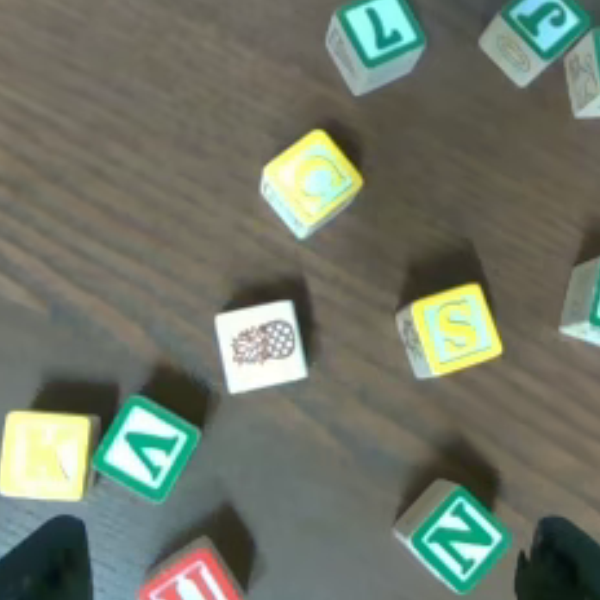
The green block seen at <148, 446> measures 2.9 centimeters across.
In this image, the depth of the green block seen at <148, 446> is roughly 30.9 centimeters.
